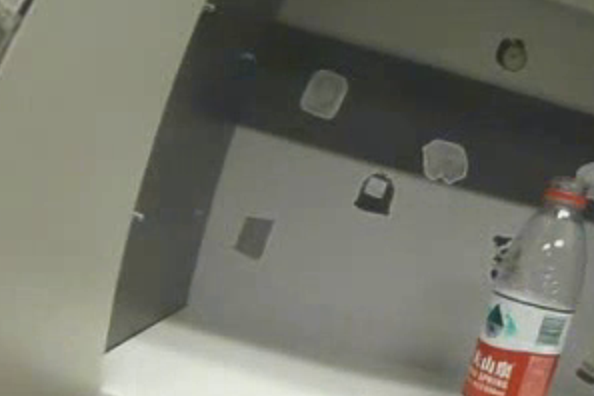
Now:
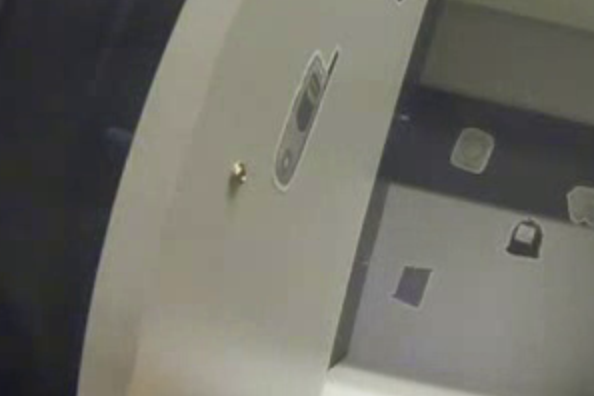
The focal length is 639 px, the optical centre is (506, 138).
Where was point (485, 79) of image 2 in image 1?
[343, 17]
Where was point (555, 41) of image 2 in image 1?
out of view
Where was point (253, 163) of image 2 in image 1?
out of view
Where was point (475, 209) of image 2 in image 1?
[324, 157]
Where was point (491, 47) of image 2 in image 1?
out of view
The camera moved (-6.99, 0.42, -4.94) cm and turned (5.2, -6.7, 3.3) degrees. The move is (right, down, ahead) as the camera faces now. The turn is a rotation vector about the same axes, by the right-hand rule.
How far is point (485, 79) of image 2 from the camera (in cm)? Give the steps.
Same point in image 1: (343, 17)
Lens distortion: too large to triangulate
Depth by eye ≈ 67.8 cm
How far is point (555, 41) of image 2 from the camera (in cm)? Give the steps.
Same point in image 1: out of view, so can't triangulate
Depth by eye ≈ 68.8 cm
